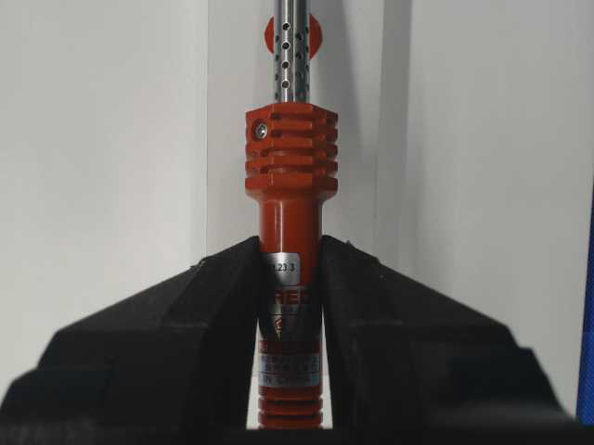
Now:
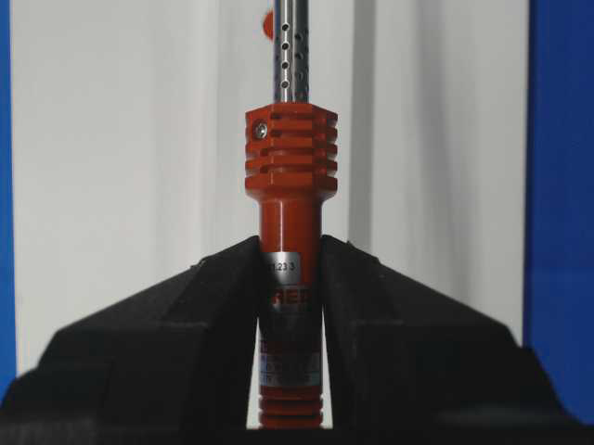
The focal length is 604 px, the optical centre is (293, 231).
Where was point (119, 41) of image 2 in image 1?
[86, 52]
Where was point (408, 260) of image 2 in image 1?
hidden
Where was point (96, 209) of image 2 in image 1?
[63, 261]
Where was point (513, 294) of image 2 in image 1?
[567, 357]
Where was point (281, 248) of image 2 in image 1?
moved
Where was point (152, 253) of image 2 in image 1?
hidden
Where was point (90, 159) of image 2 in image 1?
[55, 201]
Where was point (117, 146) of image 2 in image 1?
[87, 184]
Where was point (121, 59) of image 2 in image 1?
[89, 75]
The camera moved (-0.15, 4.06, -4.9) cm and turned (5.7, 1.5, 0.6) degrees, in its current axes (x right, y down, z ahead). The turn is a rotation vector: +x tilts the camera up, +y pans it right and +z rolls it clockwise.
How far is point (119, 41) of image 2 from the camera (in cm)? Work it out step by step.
In image 1: (86, 52)
Lens distortion: small
Without the rotation = (86, 52) rotated by (-5.7, -1.5, -0.6) degrees = (72, 117)
Disparity in y = 117 - 41 = 76 px
Pixels from centre = 117 - 231 = -114 px
Depth = (focal length · move down - pixels from centre · move ahead) / disparity = (604 · 4.06 - (-114) · (-4.9)) / 76 = (2452.24 - 558.6) / 76 = 1893.64 / 76 = 24.9 cm
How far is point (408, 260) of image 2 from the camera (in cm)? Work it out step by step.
In image 1: hidden, so can't triangulate
Depth by eye ≈ 26.7 cm
